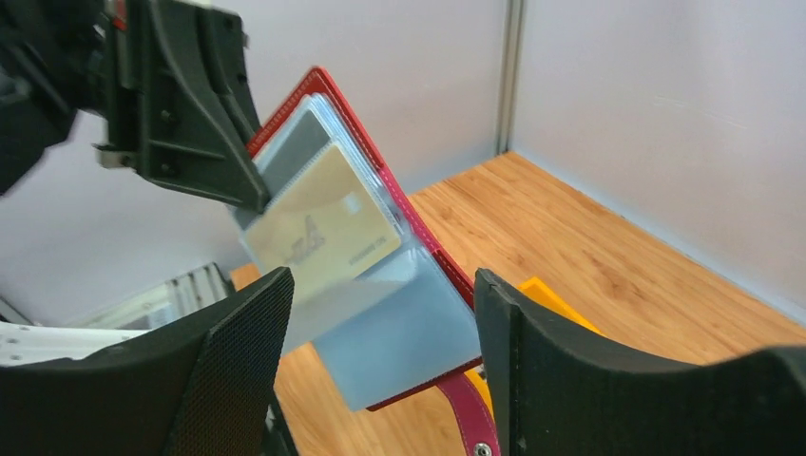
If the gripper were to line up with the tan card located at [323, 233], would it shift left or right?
left
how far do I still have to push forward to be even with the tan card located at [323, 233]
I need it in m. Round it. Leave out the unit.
0.04
